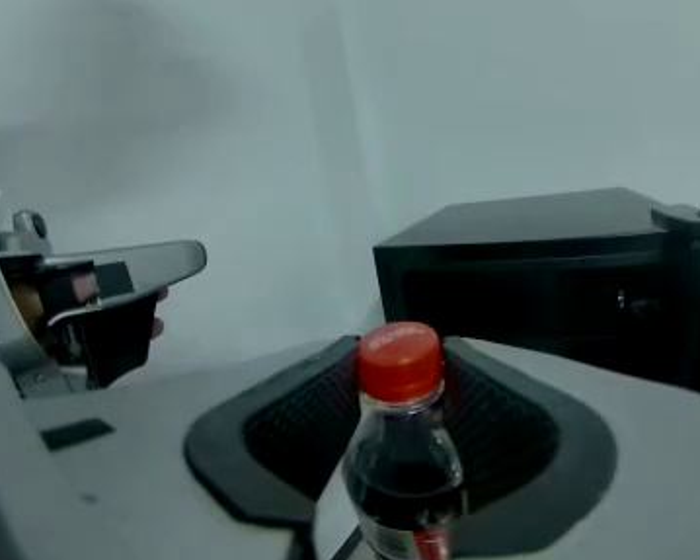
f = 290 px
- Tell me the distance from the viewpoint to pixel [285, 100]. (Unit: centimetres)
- roughly 61.3 centimetres
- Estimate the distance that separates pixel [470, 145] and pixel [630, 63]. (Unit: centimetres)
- roughly 36.4 centimetres
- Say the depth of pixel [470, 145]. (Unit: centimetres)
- roughly 52.2 centimetres
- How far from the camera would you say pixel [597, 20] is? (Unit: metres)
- roughly 0.282 metres
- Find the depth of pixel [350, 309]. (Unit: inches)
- roughly 32.7 inches
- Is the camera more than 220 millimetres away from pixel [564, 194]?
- yes
